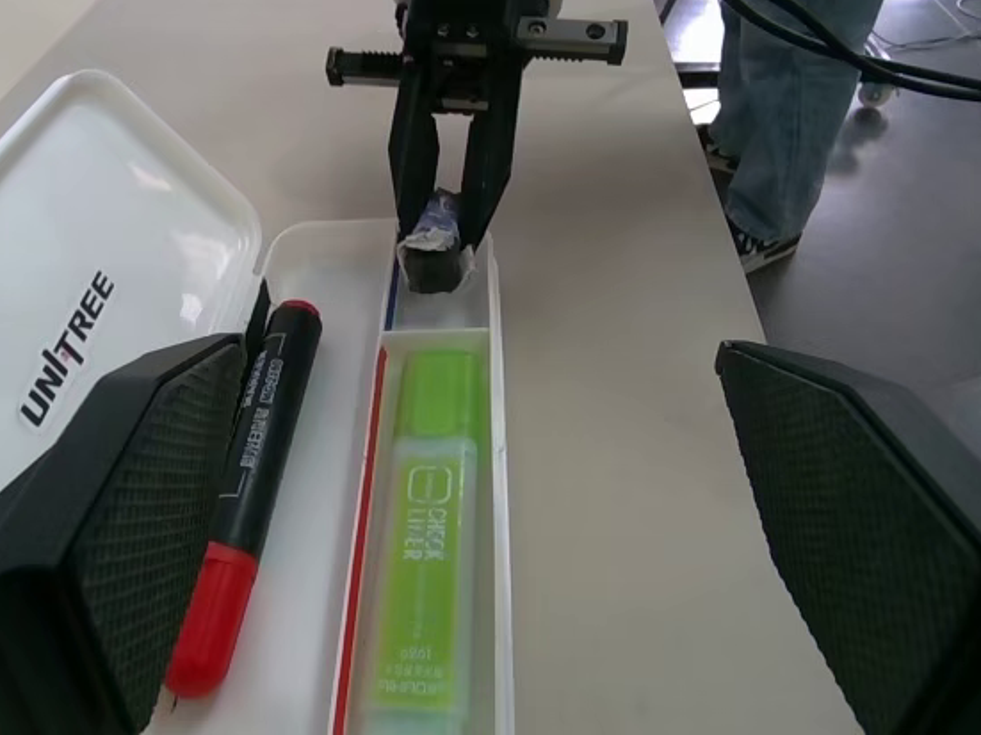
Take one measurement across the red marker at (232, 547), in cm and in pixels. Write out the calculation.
Real size ≈ 13.7 cm
Edge pixels: (191, 698), (300, 302)
Size in the image = √((300 - 191)² + (698 - 302)²) = 411 px
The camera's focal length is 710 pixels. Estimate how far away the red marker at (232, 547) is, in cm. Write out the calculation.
Distance from the camera = focal length × real size / size in the image = 710 × 13.7 / 411 = 23.7 cm
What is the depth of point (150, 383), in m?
0.074
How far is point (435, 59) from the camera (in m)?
0.258
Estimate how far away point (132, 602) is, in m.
0.065
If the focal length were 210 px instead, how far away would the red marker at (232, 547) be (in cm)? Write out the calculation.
Distance from the camera = focal length × real size / size in the image = 210 × 13.7 / 411 = 7.0 cm
